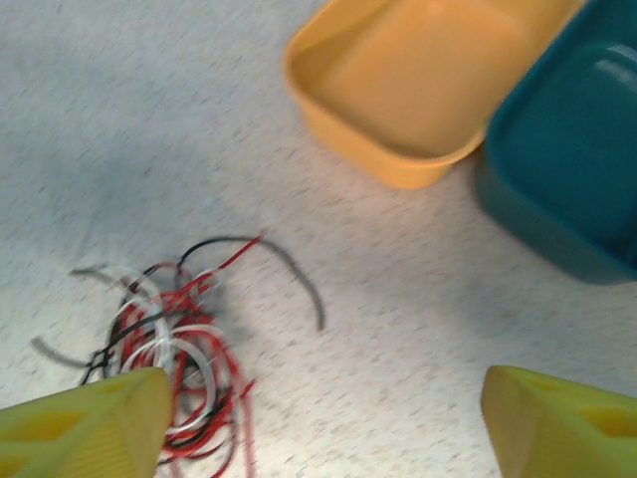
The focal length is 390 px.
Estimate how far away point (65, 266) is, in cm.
31.5
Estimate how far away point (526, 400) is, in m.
0.076
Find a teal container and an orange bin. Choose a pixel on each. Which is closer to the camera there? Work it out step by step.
Teal container: pixel (555, 178), depth ≈ 32.1 cm
Orange bin: pixel (399, 84), depth ≈ 35.6 cm
Comparison: 32.1 < 35.6
Answer: teal container
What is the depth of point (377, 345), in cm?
28.6
